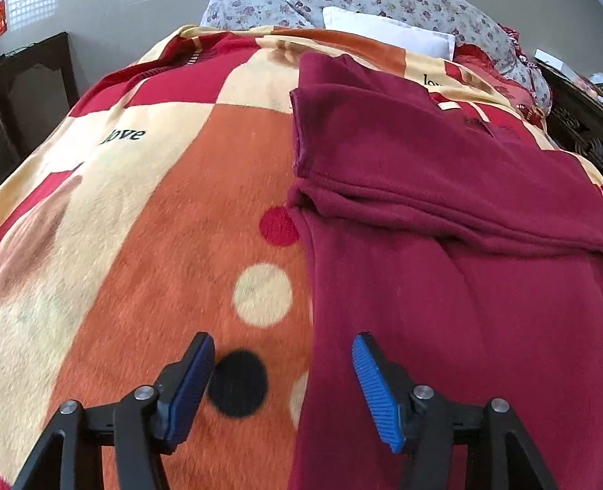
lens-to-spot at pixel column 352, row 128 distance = 17.8 cm
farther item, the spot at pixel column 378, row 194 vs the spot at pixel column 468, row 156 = the spot at pixel column 468, row 156
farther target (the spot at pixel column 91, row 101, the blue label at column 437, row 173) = not in frame
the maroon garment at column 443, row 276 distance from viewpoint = 14.6 cm
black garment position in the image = not in frame
